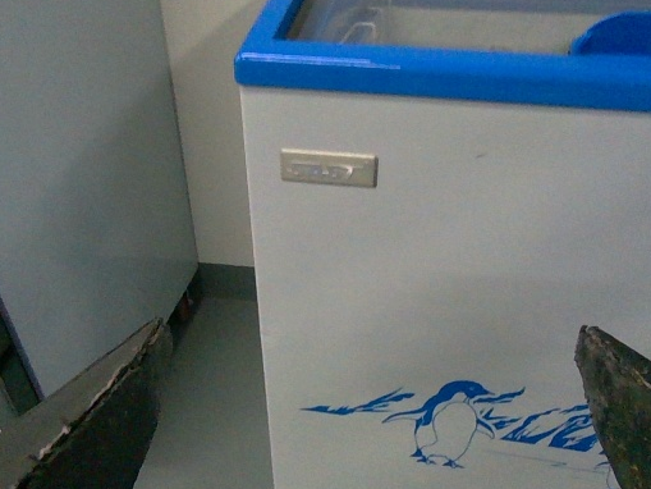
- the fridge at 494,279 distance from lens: 39.7 cm
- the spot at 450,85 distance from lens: 31.8 cm
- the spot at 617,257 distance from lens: 36.8 cm
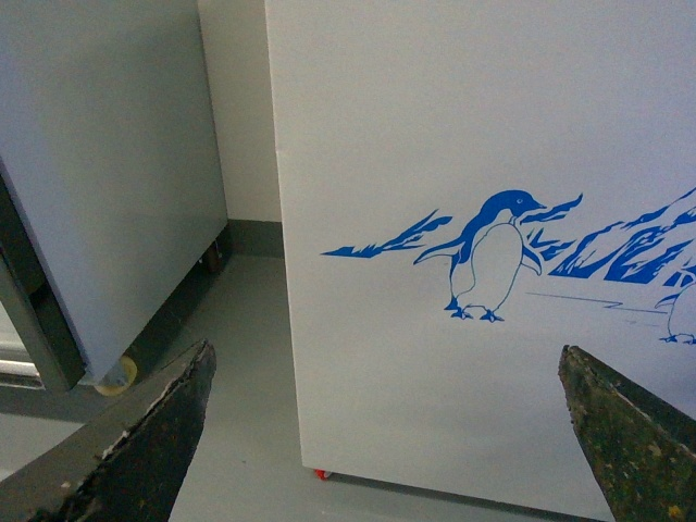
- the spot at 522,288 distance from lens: 38.1 cm
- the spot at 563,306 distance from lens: 38.3 cm
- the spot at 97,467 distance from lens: 6.2 cm
